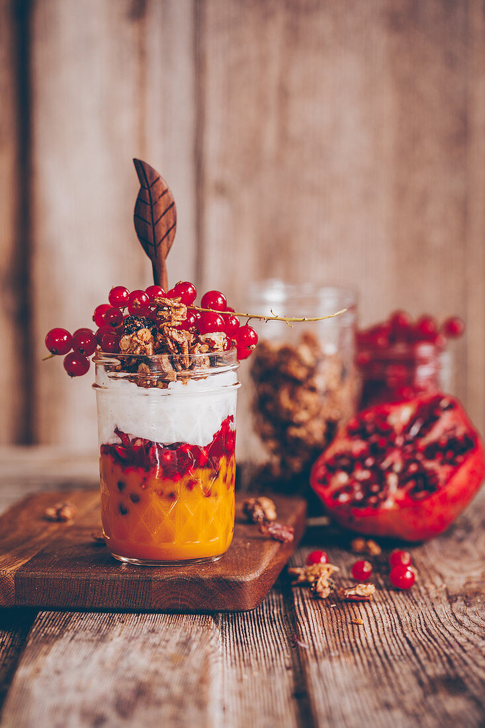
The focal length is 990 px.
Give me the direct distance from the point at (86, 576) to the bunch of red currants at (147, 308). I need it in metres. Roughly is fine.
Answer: 0.12 metres
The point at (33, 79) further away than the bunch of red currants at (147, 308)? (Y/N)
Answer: Y
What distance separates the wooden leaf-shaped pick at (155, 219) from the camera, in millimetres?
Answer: 463 millimetres
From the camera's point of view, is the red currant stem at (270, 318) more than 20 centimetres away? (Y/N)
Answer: Y
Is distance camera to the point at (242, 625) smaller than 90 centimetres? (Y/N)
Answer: Y
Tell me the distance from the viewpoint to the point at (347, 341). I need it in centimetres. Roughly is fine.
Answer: 59 centimetres
